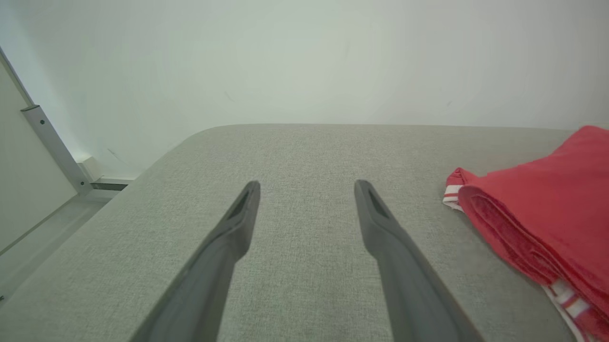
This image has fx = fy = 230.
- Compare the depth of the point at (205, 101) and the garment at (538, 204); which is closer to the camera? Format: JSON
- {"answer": "garment at (538, 204)"}
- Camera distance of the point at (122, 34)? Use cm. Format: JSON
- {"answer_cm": 57.5}
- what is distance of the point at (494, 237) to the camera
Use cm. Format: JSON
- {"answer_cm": 19.6}
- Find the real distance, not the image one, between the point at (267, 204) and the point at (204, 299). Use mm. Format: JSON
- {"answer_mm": 205}
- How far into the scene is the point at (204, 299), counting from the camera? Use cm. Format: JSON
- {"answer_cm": 6.2}
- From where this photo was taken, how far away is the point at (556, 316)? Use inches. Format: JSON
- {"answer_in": 6.3}
